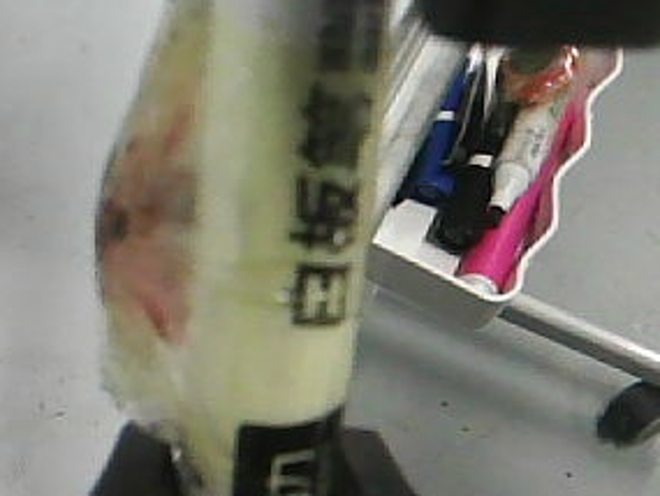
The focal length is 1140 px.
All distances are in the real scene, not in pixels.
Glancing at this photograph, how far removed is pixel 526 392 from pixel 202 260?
109.5 centimetres

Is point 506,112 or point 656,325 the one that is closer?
point 506,112

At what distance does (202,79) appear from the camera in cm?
8.8

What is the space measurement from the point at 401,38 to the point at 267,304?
0.516 feet

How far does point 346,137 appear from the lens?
84mm

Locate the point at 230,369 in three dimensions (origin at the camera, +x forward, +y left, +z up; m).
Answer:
(0.092, 0.008, -0.010)

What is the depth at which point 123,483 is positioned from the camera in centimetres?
9.9

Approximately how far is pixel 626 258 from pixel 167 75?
1203mm

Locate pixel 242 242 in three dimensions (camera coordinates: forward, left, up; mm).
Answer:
(87, 7, 0)

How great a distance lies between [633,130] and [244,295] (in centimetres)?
129.8

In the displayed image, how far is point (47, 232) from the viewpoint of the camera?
0.552 ft

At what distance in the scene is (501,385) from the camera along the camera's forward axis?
1.155m

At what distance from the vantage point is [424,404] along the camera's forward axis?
3.719 feet

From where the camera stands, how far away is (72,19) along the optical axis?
0.563 feet

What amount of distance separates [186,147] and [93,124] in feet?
0.284

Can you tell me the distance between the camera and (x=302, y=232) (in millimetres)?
87

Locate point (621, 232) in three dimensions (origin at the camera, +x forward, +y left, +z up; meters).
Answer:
(1.262, -0.314, 0.017)

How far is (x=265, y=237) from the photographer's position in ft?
0.284

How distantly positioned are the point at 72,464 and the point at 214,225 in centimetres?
9.8
